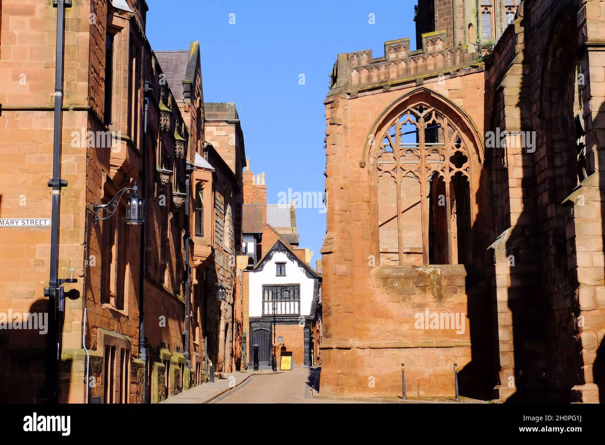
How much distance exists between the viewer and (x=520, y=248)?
62.2ft

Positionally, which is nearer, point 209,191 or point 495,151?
point 495,151

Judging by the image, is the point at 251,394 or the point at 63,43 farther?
the point at 251,394

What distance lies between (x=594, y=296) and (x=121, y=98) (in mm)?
10697

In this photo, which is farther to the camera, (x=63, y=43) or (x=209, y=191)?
(x=209, y=191)

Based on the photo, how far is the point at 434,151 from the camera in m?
23.8

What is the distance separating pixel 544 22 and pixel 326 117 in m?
7.35

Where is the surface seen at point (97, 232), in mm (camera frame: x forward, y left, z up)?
(14805, 3930, -200)

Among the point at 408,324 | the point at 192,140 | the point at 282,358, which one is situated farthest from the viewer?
the point at 282,358

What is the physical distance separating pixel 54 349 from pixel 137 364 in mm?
5756

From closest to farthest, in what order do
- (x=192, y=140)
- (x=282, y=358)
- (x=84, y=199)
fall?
(x=84, y=199) → (x=192, y=140) → (x=282, y=358)

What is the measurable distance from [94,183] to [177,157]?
11.4 m

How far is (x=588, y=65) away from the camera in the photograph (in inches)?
595

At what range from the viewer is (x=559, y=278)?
1759cm

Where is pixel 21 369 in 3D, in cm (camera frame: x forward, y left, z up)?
(1320, 480, -251)

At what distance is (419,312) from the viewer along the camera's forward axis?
72.7 ft

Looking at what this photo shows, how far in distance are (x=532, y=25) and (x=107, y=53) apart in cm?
1059

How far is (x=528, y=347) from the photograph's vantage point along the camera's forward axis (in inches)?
729

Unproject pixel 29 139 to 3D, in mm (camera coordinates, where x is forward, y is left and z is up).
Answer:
(14133, 4992, 1517)

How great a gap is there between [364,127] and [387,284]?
4.84 metres

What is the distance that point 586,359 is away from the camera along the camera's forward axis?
14648mm

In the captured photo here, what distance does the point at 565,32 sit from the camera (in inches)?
703

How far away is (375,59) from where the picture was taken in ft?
79.5
